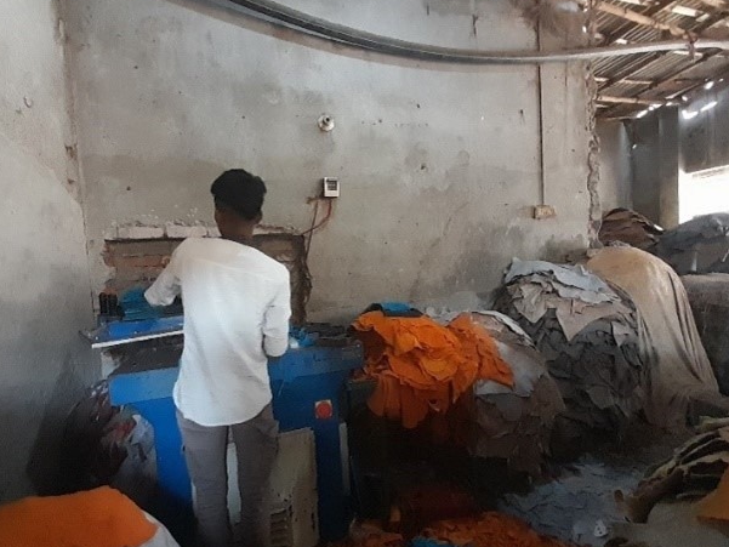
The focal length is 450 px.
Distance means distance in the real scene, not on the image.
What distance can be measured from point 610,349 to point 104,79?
11.7 ft

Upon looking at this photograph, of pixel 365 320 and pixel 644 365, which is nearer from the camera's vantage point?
pixel 365 320

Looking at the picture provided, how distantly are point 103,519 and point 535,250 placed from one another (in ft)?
11.8

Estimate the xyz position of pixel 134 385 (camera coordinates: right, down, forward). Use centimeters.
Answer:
(-86, 42, 162)

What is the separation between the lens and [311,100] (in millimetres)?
3003

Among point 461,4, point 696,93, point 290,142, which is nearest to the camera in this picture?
point 290,142

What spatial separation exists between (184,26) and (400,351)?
228 centimetres

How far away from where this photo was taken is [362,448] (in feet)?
8.16

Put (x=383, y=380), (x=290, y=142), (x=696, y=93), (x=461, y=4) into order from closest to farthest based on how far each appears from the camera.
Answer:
(x=383, y=380) → (x=290, y=142) → (x=461, y=4) → (x=696, y=93)

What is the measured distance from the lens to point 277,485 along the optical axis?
1828 mm

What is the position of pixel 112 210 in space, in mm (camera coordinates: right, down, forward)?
(-1428, -355, 2466)

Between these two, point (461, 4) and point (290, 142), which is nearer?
point (290, 142)

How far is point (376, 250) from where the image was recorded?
324 centimetres

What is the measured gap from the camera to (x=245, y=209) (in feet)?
5.27

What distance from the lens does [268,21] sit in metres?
2.85

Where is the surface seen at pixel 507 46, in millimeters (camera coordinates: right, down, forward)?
(1141, -1815, 3660)

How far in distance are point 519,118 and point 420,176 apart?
3.51 feet

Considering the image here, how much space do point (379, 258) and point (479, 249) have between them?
2.94 ft

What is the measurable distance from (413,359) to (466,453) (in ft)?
2.03

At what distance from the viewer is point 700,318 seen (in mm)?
3830

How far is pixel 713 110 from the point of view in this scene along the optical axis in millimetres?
6422

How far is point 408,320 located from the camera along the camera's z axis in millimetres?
2621
